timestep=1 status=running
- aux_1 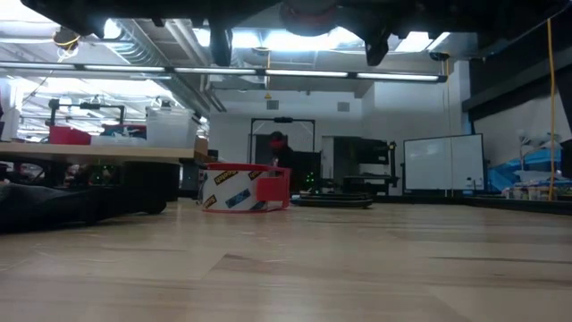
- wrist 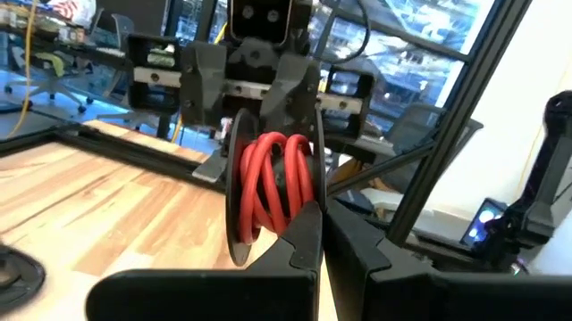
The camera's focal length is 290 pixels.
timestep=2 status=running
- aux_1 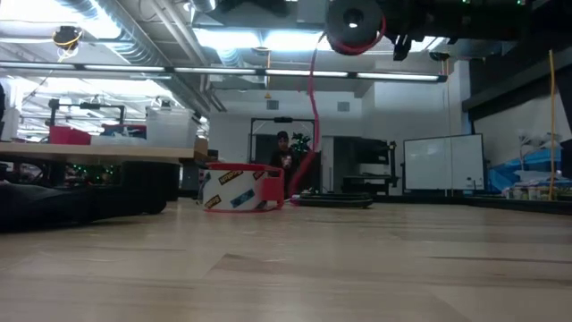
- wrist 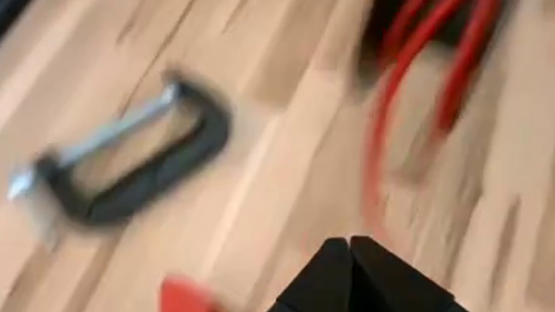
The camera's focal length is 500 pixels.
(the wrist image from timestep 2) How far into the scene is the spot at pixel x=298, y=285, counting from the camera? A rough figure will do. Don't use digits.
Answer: Eight centimetres.
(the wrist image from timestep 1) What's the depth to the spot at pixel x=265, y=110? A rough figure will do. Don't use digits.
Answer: Sixteen centimetres.
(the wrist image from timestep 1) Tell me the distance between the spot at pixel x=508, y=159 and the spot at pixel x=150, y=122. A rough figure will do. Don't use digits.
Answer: Three hundred twenty-six centimetres.
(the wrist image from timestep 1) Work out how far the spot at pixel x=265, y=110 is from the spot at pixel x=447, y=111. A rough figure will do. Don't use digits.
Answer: Forty-nine centimetres.
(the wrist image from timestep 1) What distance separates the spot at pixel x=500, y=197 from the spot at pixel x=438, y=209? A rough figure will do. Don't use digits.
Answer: Fifty-six centimetres.
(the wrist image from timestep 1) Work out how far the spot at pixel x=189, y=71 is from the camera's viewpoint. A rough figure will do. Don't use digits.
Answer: Nineteen centimetres.
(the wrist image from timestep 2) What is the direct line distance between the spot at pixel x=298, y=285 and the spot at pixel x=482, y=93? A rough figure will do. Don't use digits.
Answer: Thirty-nine centimetres.
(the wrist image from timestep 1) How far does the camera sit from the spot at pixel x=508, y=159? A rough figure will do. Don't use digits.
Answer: Two hundred fifty-three centimetres.
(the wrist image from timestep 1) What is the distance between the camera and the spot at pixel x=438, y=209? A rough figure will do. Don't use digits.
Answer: Two hundred seventy-seven centimetres.
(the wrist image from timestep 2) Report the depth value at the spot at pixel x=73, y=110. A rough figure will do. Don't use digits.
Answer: Forty-three centimetres.
